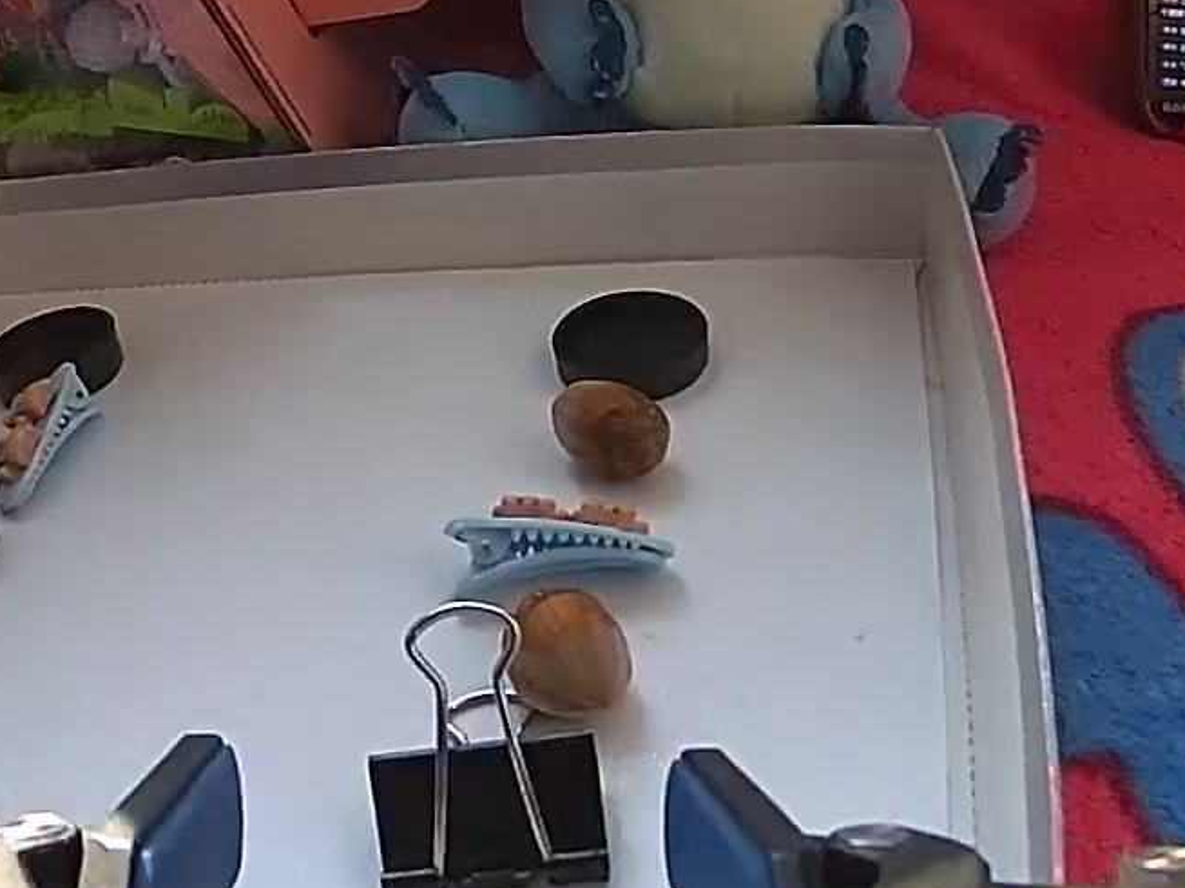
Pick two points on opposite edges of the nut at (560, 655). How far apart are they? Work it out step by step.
Actual size ≈ 1.9 cm
Edge pixels: (510, 655), (631, 655)
Apparent size = 631 - 510 = 121 px
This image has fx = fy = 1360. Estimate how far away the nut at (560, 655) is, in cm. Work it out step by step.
Depth = focal length · actual size / apparent size = 1360 · 1.9 / 121 = 21.4 cm
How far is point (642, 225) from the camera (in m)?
0.32
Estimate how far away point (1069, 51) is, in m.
0.36
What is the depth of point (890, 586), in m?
0.22
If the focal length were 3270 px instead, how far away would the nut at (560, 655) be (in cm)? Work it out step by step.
Depth = focal length · actual size / apparent size = 3270 · 1.9 / 121 = 51.3 cm
